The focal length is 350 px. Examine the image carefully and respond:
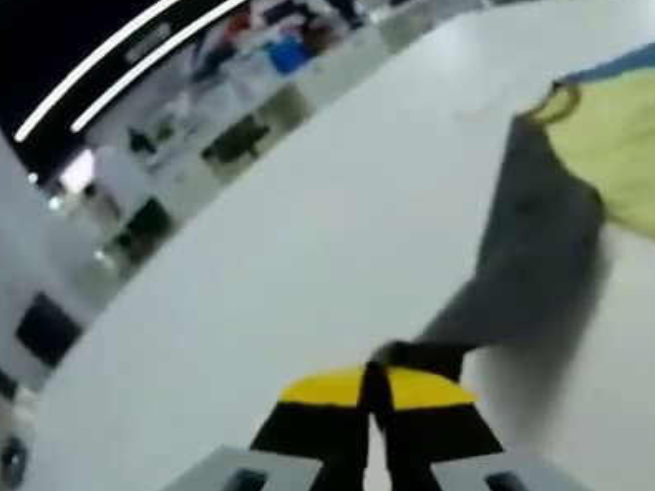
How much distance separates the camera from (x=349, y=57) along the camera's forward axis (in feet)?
7.230

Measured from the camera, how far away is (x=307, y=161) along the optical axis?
729 millimetres

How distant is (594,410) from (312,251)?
0.380 meters

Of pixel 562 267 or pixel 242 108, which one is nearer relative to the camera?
pixel 562 267

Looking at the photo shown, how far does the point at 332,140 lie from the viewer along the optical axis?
73.7 centimetres

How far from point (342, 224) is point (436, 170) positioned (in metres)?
0.148

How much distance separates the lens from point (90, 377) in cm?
63.2

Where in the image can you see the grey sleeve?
[523, 246]

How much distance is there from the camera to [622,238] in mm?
218

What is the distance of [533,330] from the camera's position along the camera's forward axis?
226 mm

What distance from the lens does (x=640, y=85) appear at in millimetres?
295

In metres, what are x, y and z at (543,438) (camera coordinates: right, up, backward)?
(0.132, -0.128, -0.170)

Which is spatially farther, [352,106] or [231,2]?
[231,2]

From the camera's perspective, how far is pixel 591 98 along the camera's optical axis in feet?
1.137

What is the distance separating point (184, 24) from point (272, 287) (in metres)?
6.664

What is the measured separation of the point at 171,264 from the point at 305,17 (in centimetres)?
486.0

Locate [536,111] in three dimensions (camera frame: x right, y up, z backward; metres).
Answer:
(0.281, 0.180, -0.393)

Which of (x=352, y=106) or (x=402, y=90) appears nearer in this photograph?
(x=402, y=90)
